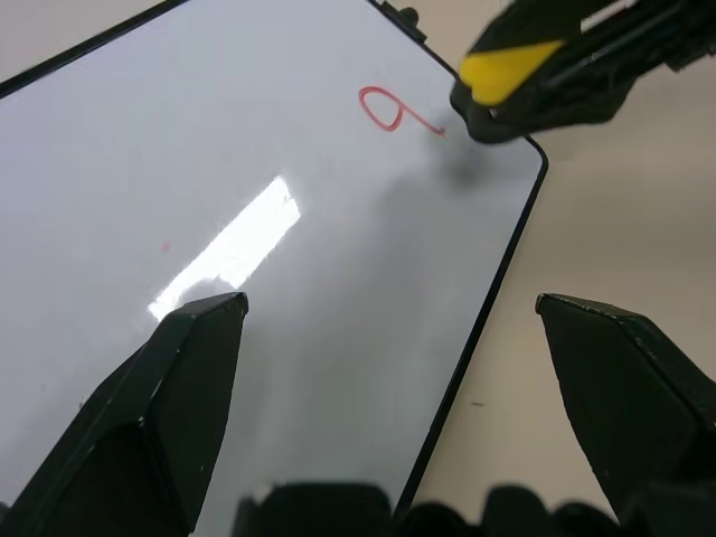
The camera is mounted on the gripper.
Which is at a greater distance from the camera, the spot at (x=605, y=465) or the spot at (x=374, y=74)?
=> the spot at (x=374, y=74)
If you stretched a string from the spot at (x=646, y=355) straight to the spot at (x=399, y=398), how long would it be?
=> approximately 0.088 metres
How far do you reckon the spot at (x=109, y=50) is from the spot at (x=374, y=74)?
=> approximately 0.110 metres
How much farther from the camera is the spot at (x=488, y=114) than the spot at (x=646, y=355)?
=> approximately 0.084 metres
